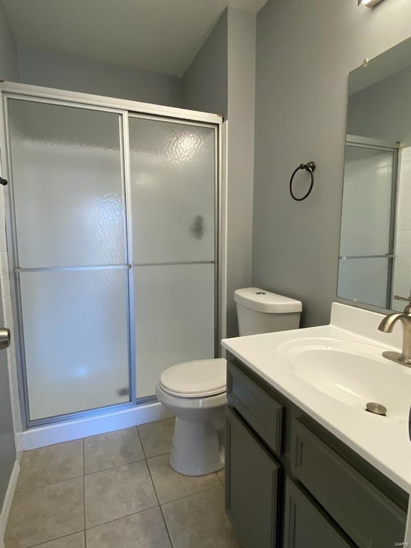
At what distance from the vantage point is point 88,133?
1.75 m

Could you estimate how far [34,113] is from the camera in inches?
64.2

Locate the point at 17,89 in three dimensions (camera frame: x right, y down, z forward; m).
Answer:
(-0.98, -0.96, 1.55)

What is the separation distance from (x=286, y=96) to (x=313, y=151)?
42cm

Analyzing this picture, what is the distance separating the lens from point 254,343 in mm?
1103

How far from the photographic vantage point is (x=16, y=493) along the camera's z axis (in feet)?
4.83

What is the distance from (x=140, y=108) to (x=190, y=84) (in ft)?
2.86

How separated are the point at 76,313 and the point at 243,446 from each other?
127 centimetres

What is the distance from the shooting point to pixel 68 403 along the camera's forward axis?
1.88 meters

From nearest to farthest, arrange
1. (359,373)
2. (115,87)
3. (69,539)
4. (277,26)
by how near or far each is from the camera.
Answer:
(359,373), (69,539), (277,26), (115,87)

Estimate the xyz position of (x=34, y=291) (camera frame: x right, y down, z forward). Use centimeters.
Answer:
(-99, 10, 173)

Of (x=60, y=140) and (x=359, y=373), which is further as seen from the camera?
(x=60, y=140)

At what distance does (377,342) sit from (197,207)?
4.48ft

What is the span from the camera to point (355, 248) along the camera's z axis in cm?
124

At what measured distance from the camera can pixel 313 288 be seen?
1471 millimetres

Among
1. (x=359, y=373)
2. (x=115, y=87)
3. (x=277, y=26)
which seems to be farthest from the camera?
(x=115, y=87)

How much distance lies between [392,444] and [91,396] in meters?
1.81

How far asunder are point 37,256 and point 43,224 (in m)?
0.19

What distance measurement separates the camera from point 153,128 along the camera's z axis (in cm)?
189

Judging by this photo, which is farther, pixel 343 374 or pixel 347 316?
pixel 347 316

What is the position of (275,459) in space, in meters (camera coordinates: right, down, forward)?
(0.20, 0.54, 0.87)

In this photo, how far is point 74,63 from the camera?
2.30 m
